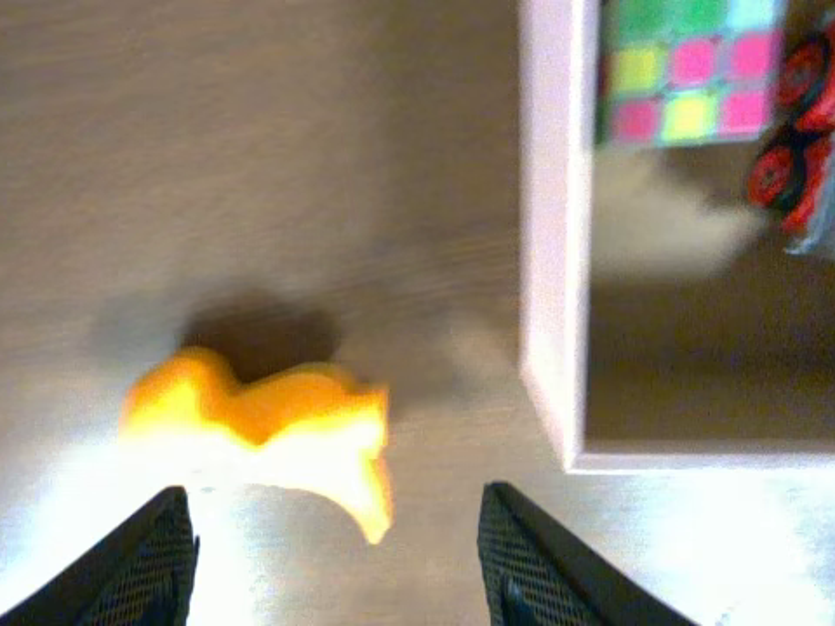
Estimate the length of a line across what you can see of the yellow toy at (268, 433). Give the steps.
Physical size: about 6.4 cm
Edge pixels: (250, 481), (293, 369)
Size in the image = sqrt((293 - 250)^2 + (481 - 369)^2) = 120 px
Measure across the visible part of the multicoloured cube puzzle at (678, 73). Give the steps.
Physical size: about 6.1 cm
Edge pixels: (604, 73), (774, 73)
Size in the image = 774 - 604 = 170 px
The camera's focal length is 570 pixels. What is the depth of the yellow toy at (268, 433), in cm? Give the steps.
Depth = focal length * physical size / size in the image = 570 * 6.4 / 120 = 30.4 cm
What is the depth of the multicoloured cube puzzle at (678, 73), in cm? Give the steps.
Depth = focal length * physical size / size in the image = 570 * 6.1 / 170 = 20.5 cm
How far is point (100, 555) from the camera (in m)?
0.069
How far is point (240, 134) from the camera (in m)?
0.300
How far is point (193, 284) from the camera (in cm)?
32.7
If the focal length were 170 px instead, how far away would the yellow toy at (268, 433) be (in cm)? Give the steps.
Depth = focal length * physical size / size in the image = 170 * 6.4 / 120 = 9.1 cm
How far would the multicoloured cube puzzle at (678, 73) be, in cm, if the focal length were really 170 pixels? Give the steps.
Depth = focal length * physical size / size in the image = 170 * 6.1 / 170 = 6.1 cm
